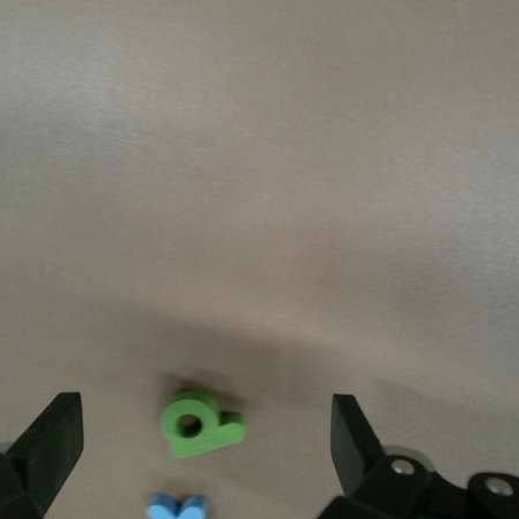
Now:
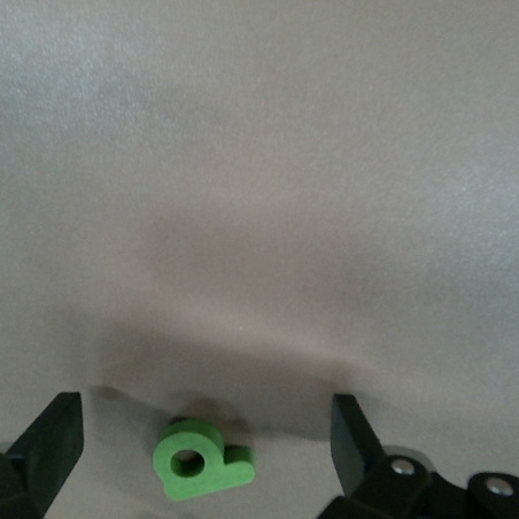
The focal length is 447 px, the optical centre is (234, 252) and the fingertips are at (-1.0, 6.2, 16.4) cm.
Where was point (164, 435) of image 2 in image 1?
[169, 403]
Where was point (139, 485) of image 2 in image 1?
[148, 445]
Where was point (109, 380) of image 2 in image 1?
[124, 359]
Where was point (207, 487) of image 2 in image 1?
[205, 446]
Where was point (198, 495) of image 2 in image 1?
[198, 453]
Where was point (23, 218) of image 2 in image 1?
[51, 229]
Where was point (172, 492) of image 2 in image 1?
[177, 450]
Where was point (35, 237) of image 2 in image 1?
[60, 244]
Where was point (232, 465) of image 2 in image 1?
[225, 427]
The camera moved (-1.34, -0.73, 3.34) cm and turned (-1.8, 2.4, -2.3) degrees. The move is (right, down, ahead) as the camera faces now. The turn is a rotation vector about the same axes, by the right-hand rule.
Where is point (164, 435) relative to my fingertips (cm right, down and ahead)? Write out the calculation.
Match in image 1: (169, 403)
Lens distortion: small
With the camera's turn undone = (169, 403) rotated by (1.8, -2.4, 2.3) degrees = (145, 385)
Shift in y = 385 - 435 = -50 px
Pixels from centre = 385 - 252 = 133 px
Depth = (focal length * move down - pixels from centre * move ahead) / shift = (447 * (-0.73) - 133 * 3.34) / (-50) = (-326.31 - 444.22) / (-50) = -770.53 / (-50) = 15.4 cm
Right of the camera = (x - centre x) * depth / focal length = (164 - 234) * 15.4 / 447 = -2.4 cm
Down from the camera = (y - centre y) * depth / focal length = (435 - 252) * 15.4 / 447 = 6.3 cm
Offset = (right, down, depth) - fingertips = (-2.4, 6.3, 15.4) - (-1.0, 6.2, 16.4) = (-1.4, 0.1, -1.0) cm
Is that point where the fingertips would close? yes
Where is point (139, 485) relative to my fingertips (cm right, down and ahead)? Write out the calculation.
Match in image 1: (148, 445)
Lens distortion: small
With the camera's turn undone = (148, 445) rotated by (1.8, -2.4, 2.3) degrees = (122, 426)
Shift in y = 426 - 485 = -59 px
Pixels from centre = 426 - 252 = 174 px
Depth = (focal length * move down - pixels from centre * move ahead) / shift = (447 * (-0.73) - 174 * 3.34) / (-59) = (-326.31 - 581.16) / (-59) = -907.47 / (-59) = 15.4 cm
Right of the camera = (x - centre x) * depth / focal length = (139 - 234) * 15.4 / 447 = -3.3 cm
Down from the camera = (y - centre y) * depth / focal length = (485 - 252) * 15.4 / 447 = 8.0 cm
Offset = (right, down, depth) - fingertips = (-3.3, 8.0, 15.4) - (-1.0, 6.2, 16.4) = (-2.3, 1.8, -1.0) cm
Is that point where the fingertips would close? maybe
